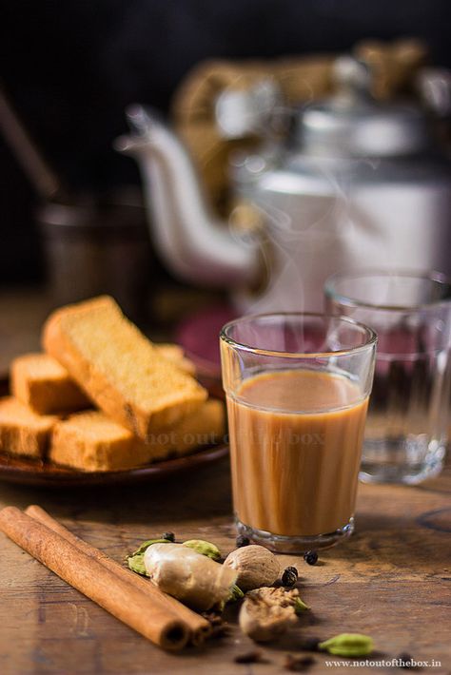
**Which of these is bigger in the real scene: the green cardamom pod at [348, 645] or the tea glass rim at [299, 356]? Use a full sentence.**
Between the green cardamom pod at [348, 645] and the tea glass rim at [299, 356], the one that would be longer end to end is the tea glass rim.

**Give me the longest visible dimension of the teapot spout at [184, 209]. Measure in centimeters. No need to be exact. Use a full sentence.**
The physical length of the teapot spout at [184, 209] comes to roughly 12 centimeters.

**Estimate depth: the cinnamon stick at [127, 576]. Measure in centimeters. No need to be exact. Use a full sentence.**
The camera is separated from the cinnamon stick at [127, 576] by 58 centimeters.

**Quick one: depth of the glass of chai at [295, 425] in centimeters? No need to be exact. Use a full sentence.**
The z-distance from the camera to the glass of chai at [295, 425] is 60 centimeters.

**how wide would u say the teapot spout at [184, 209] is
Measure in centimeters. No need to be exact. Use a full sentence.**
A grasp on the teapot spout at [184, 209] requires a jaw opening of about 4 centimeters.

**is the glass of chai at [295, 425] over 10 centimeters wide
Return a boolean.**
False

**In this picture, how far from the camera is the green cardamom pod at [348, 645] in centimeters? No need to be exact. Use a full sentence.**
Looking through the camera, the green cardamom pod at [348, 645] is about 54 centimeters away.

**The tea glass rim at [299, 356] is how far from the camera in centimeters? No need to be exact. Use a full sentence.**
The tea glass rim at [299, 356] is at a depth of 59 centimeters.

